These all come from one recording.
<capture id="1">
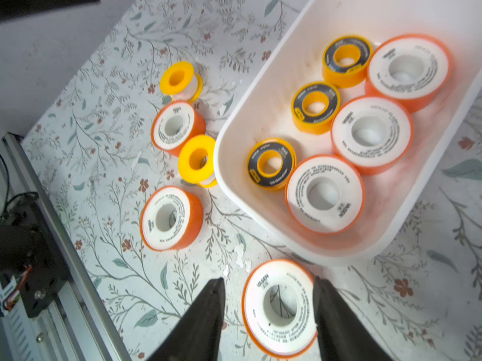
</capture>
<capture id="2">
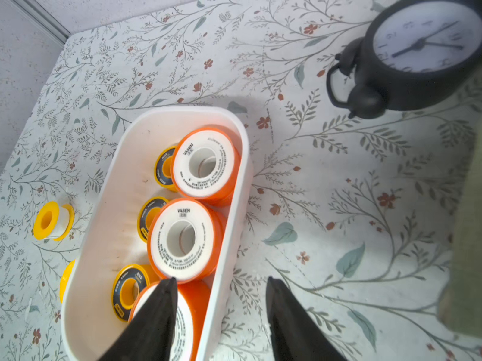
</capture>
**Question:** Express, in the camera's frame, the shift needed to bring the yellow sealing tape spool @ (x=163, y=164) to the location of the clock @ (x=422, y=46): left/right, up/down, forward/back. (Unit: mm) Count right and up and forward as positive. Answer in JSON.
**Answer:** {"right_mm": 252, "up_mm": 91, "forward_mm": -89}

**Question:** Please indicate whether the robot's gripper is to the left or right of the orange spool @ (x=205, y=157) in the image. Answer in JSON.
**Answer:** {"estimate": "right"}

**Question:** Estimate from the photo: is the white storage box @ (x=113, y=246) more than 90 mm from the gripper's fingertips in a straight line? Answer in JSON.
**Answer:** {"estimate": true}

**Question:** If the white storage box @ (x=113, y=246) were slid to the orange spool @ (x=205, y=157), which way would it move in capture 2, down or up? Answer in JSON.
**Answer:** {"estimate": "up"}

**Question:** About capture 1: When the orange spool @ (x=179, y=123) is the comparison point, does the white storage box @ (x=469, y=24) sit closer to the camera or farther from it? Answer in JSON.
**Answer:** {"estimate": "closer"}

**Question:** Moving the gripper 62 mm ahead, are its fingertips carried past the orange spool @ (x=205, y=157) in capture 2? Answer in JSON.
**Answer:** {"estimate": false}

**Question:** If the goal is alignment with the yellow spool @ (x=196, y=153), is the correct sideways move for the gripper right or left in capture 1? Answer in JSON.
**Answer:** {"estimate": "left"}

